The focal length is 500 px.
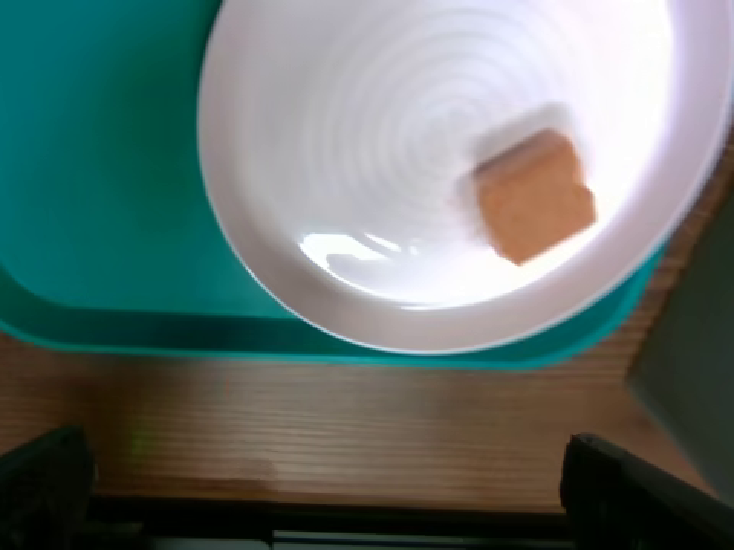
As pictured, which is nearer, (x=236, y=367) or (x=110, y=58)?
(x=110, y=58)

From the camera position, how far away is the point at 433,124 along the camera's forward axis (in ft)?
0.637

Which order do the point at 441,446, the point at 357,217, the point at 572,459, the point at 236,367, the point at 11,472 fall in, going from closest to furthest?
the point at 11,472 → the point at 572,459 → the point at 357,217 → the point at 236,367 → the point at 441,446

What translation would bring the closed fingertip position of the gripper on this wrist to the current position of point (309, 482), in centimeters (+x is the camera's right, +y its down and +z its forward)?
(-2.8, 9.6, 21.3)

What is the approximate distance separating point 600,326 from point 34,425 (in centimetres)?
30.4

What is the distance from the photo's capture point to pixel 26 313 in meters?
0.214

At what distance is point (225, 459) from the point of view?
291 millimetres

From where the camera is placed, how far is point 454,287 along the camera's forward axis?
0.770ft

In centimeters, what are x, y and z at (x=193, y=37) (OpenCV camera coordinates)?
(-6.2, -8.5, 17.2)

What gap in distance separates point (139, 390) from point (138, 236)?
0.096 m

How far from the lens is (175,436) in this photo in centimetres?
27.8

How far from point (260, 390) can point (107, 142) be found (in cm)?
14.6

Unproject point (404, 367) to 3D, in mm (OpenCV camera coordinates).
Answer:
(19, 49, 266)

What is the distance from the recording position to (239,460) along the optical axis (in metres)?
0.292

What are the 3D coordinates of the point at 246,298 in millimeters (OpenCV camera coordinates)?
(-57, 11, 231)

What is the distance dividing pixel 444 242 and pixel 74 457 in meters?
0.168

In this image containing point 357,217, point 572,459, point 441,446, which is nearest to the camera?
point 572,459

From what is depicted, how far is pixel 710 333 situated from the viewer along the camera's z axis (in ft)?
0.765

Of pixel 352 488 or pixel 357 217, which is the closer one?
pixel 357 217

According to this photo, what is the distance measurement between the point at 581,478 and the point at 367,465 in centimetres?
22.9

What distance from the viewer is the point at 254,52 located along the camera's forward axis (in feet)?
0.556

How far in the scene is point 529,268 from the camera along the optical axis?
0.231m

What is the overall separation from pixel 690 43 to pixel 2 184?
0.265 metres

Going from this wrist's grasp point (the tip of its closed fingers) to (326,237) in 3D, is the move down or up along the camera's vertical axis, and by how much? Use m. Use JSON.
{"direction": "up", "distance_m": 0.050}

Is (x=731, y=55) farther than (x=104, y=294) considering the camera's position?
No

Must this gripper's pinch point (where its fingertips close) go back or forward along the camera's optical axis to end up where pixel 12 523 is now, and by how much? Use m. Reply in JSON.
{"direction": "back", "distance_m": 0.026}

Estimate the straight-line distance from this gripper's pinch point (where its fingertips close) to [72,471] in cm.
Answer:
4.6
